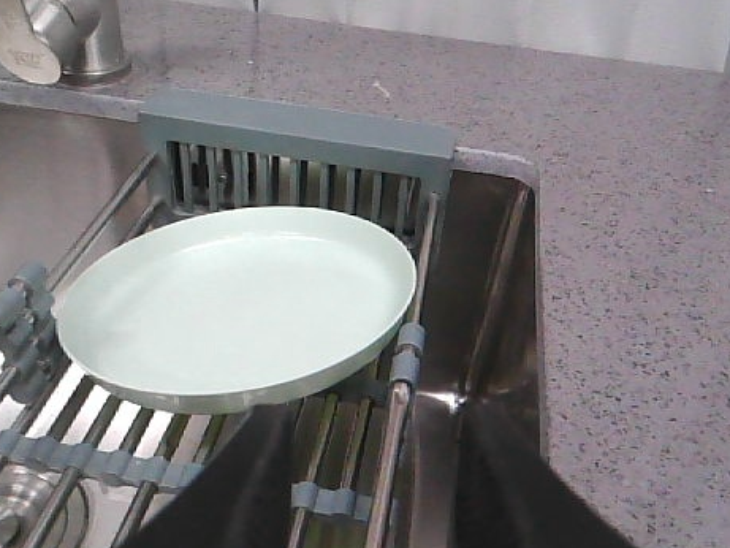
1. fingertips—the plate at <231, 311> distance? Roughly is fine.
around 0.32 metres
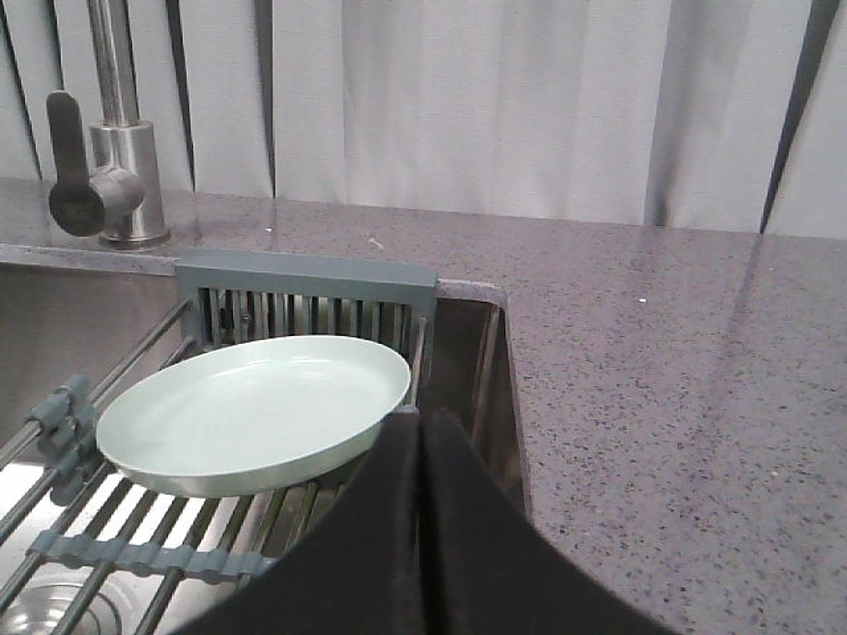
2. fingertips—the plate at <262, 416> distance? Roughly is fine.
around 0.31 metres
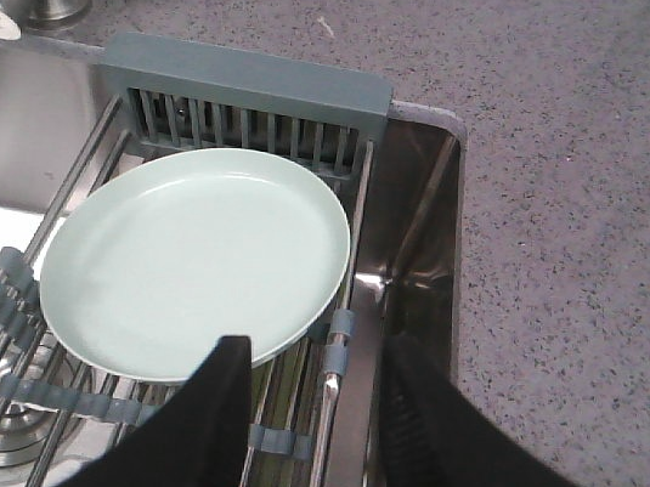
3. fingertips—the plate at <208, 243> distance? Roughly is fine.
around 0.28 metres
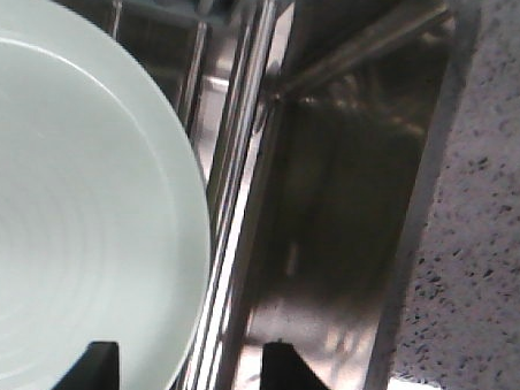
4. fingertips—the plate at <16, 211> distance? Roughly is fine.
around 0.12 metres
